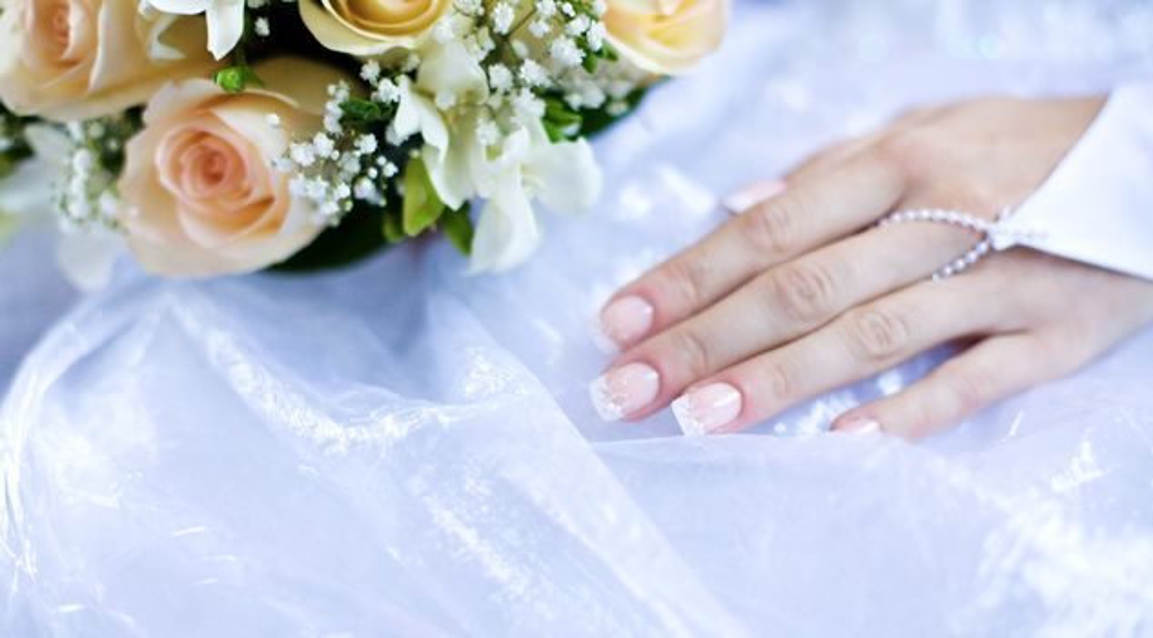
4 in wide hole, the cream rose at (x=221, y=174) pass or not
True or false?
True.
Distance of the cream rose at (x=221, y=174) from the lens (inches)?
17.1
